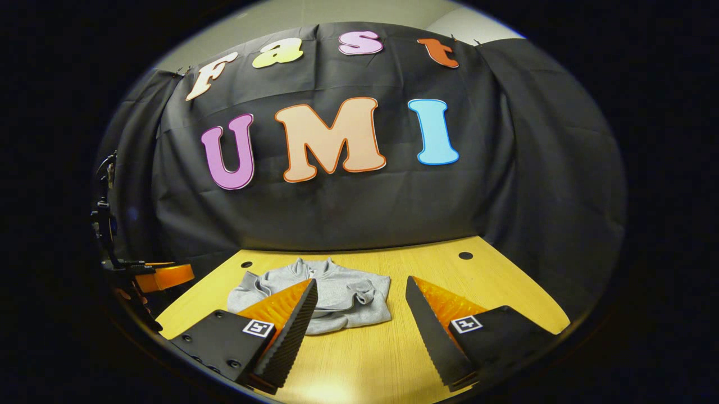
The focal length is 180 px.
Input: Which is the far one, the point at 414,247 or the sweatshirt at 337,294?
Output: The point at 414,247.
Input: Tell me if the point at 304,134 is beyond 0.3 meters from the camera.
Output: Yes.
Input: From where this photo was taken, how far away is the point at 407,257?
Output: 0.596 meters.
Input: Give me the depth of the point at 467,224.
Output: 0.656 meters.
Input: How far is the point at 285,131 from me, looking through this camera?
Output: 0.541 meters.
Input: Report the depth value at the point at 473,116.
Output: 0.582 meters.
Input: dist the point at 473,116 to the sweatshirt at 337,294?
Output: 0.919 meters.
